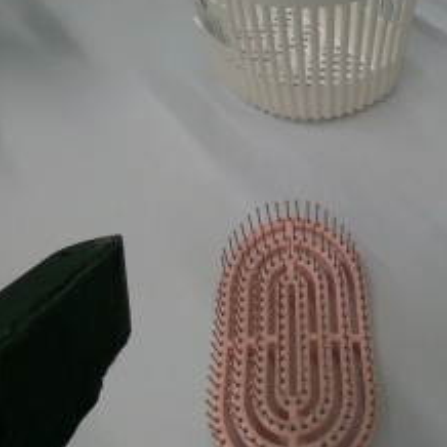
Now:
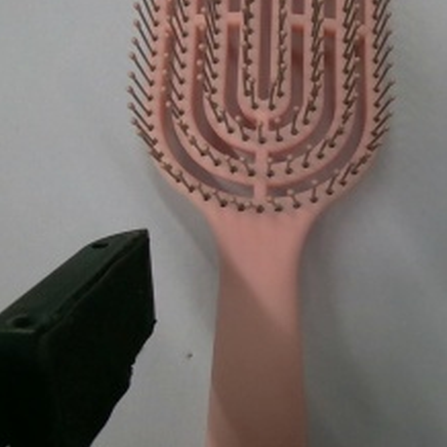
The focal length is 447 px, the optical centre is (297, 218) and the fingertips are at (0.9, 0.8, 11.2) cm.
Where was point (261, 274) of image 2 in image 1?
out of view
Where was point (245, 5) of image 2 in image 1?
[278, 330]
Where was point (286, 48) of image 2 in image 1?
[305, 357]
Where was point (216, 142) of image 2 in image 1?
[261, 430]
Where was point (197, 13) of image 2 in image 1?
[249, 336]
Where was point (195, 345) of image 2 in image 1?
out of view
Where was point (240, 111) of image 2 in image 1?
[278, 406]
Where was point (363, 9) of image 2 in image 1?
[357, 323]
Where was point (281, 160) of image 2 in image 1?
[307, 443]
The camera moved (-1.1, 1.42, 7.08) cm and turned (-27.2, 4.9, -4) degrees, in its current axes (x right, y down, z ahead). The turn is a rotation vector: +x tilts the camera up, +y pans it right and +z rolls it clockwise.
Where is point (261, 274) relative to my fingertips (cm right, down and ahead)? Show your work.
In image 1: out of view, so can't triangulate
Depth ≈ 11.1 cm
Right of the camera = (x - centre x) * depth / focal length = (261 - 297) * 11.1 / 447 = -0.9 cm
Down from the camera = (y - centre y) * depth / focal length = (274 - 218) * 11.1 / 447 = 1.4 cm
Offset = (right, down, depth) - fingertips = (-0.9, 1.4, 11.1) - (0.9, 0.8, 11.2) = (-1.8, 0.6, -0.1) cm
Between the fingers? yes
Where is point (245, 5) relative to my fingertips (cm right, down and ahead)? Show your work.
In image 1: (278, 330)
Lens distortion: small
With the camera's turn undone = (278, 330) rotated by (27.2, -4.9, 4) degrees = (239, 111)
Parallax in y = 111 - 5 = 106 px
Pixels from centre = 111 - 218 = -107 px
Depth = (focal length * move down - pixels from centre * move ahead) / parallax = (447 * 1.42 - (-107) * 7.08) / 106 = (634.74 - (-757.56)) / 106 = 1392.3 / 106 = 13.1 cm
Right of the camera = (x - centre x) * depth / focal length = (245 - 297) * 13.1 / 447 = -1.5 cm
Down from the camera = (y - centre y) * depth / focal length = (5 - 218) * 13.1 / 447 = -6.2 cm
Offset = (right, down, depth) - fingertips = (-1.5, -6.2, 13.1) - (0.9, 0.8, 11.2) = (-2.4, -7.0, 1.9) cm
Between the fingers? no
